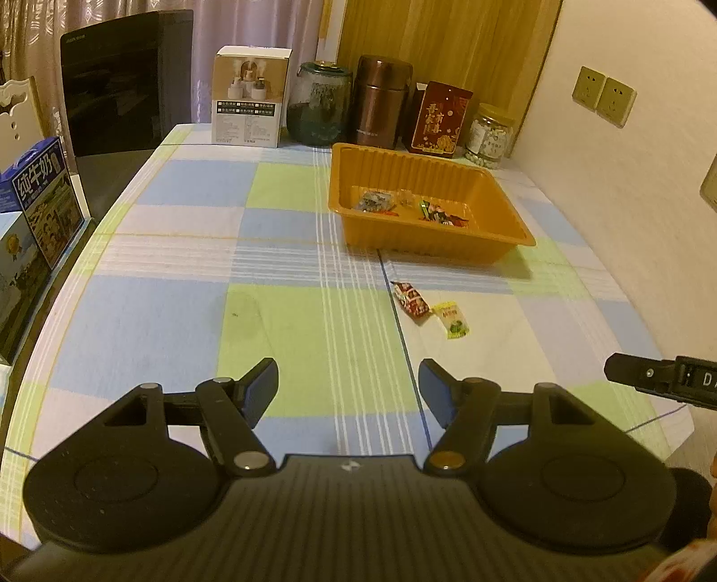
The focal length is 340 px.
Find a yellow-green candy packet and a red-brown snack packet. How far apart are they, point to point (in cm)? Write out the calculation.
Yellow-green candy packet: pixel (453, 319), depth ≈ 34.1 cm
Red-brown snack packet: pixel (410, 299), depth ≈ 34.6 cm
Difference across the image ≈ 5.1 cm
Depth difference = 34.6 − 34.1 = 0.5 cm
Straight-line distance = √(difference across the image² + depth difference²) = √(5.1² + 0.5²) = 5.1 cm
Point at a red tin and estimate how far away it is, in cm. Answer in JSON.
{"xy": [442, 119], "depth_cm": 62.5}
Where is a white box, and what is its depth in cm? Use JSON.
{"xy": [249, 96], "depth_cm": 51.1}
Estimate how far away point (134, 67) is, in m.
0.547
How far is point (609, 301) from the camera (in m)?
0.434
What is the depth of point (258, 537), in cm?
4.0
